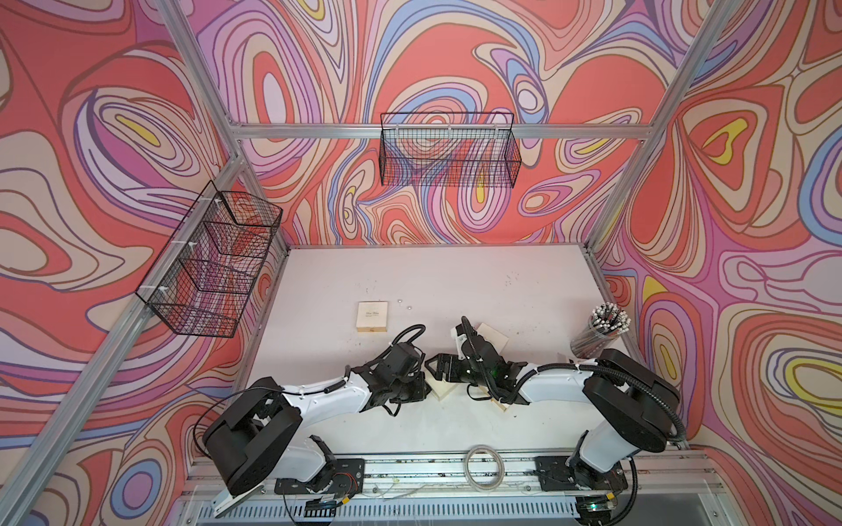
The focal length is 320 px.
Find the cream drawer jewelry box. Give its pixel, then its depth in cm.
(371, 316), 98.8 cm
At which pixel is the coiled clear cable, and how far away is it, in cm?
(495, 453), 76.2 cm
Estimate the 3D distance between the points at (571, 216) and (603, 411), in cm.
85.1
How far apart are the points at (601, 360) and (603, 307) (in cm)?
37.6
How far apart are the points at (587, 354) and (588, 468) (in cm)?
34.1
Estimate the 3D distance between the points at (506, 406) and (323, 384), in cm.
49.5
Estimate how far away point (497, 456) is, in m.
0.755
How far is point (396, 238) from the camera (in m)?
1.240
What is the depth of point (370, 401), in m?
0.621
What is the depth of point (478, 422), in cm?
82.2
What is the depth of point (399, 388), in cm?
72.1
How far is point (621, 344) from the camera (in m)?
0.971
